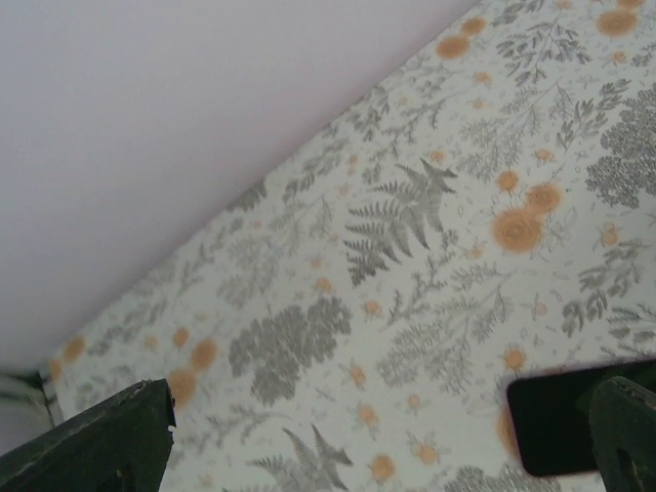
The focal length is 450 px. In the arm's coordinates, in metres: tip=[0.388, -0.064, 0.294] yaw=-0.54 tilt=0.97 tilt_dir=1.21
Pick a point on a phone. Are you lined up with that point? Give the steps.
Phone: at (549, 399)
Where the gripper would land if it went straight down: (481, 464)
Error right in the image ≈ 0.057 m
Error up in the image ≈ 0.043 m
Image right, in the arm's axes = (cos(yaw), sin(yaw)) = (cos(-0.54), sin(-0.54)) = (0.858, -0.514)
Image up, in the arm's axes = (-sin(yaw), cos(yaw)) = (0.514, 0.858)
Move = error right * image right + error up * image up = 0.057 * (0.858, -0.514) + 0.043 * (0.514, 0.858) = (0.071, 0.008) m
New position = tip + move = (0.388, -0.064) + (0.071, 0.008) = (0.459, -0.056) m
Length of the move = sqrt(0.071^2 + 0.008^2) = 0.071 m
Lined up (within 0.02 m)? 0.071 >= 0.02, so no
